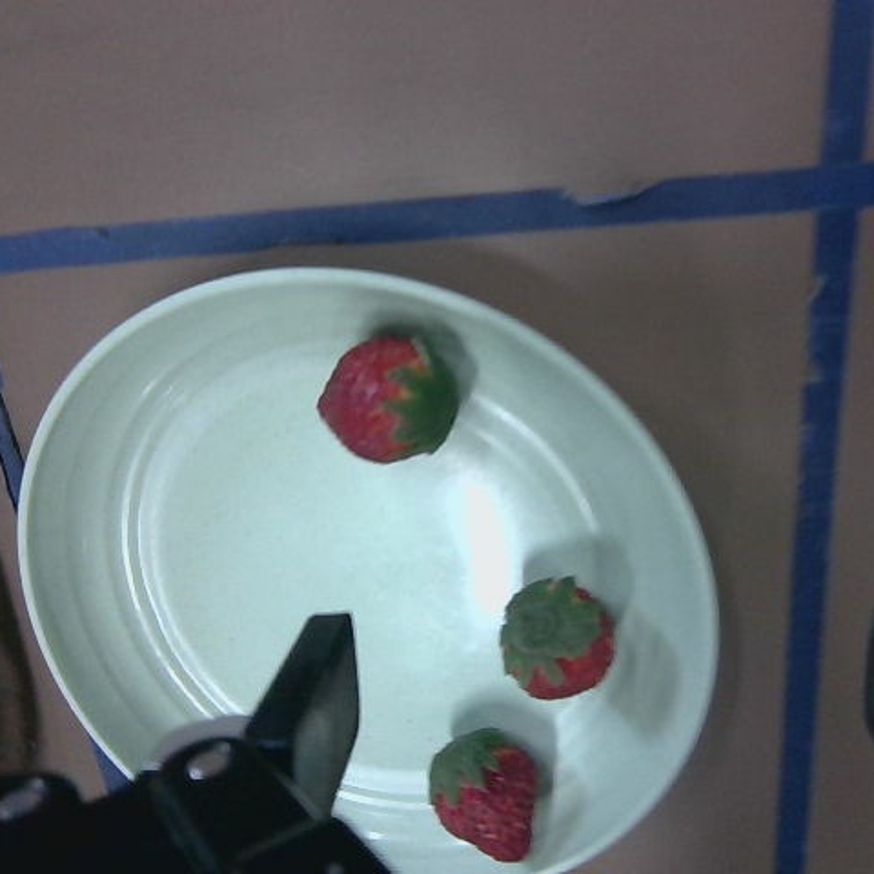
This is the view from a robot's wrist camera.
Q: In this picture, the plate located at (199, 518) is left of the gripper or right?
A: Left.
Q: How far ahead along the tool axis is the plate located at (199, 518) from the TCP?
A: 8.8 centimetres.
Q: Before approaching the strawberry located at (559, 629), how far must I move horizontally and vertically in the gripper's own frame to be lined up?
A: 1.0 centimetres left, 2.5 centimetres down.
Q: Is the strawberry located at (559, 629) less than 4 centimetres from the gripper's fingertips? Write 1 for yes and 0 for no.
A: 0
